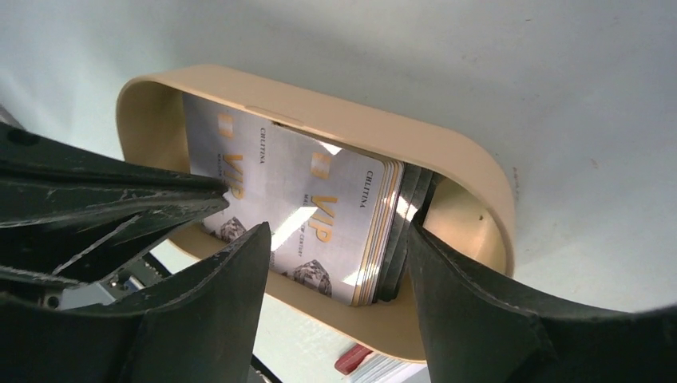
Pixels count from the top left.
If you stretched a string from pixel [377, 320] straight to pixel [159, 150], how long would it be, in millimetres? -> 152
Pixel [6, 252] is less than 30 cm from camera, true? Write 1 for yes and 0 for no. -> 1
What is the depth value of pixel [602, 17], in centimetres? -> 10.6
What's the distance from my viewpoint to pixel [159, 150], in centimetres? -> 19.5
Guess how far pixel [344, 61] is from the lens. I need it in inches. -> 5.9
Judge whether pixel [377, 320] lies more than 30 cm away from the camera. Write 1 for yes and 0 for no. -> 0
